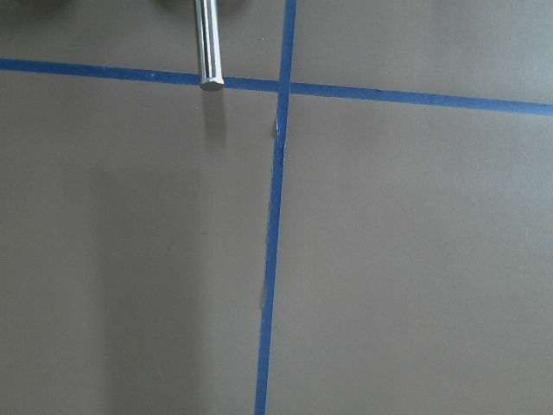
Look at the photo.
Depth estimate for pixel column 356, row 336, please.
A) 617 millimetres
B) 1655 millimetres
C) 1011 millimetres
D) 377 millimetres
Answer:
D
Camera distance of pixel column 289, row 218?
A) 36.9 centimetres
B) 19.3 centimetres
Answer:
A
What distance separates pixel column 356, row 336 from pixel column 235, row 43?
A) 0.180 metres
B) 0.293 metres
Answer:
B
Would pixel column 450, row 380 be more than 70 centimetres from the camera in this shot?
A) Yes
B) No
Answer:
B
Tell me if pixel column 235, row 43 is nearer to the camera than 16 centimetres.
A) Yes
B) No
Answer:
B
